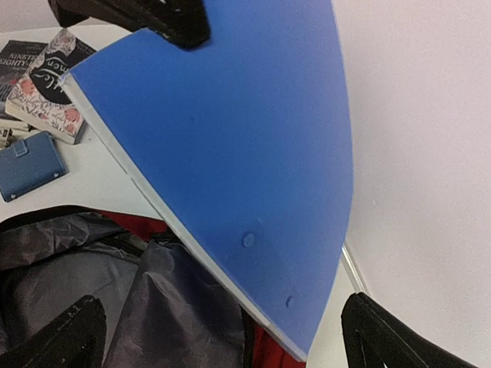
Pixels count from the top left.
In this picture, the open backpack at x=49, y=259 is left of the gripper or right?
left
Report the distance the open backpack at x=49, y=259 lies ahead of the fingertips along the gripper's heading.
6.3 inches
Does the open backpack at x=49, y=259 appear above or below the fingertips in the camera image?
above
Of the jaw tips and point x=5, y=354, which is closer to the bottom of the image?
point x=5, y=354
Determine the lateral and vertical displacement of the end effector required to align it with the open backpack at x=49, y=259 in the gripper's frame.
left by 8.9 inches, down by 5.9 inches
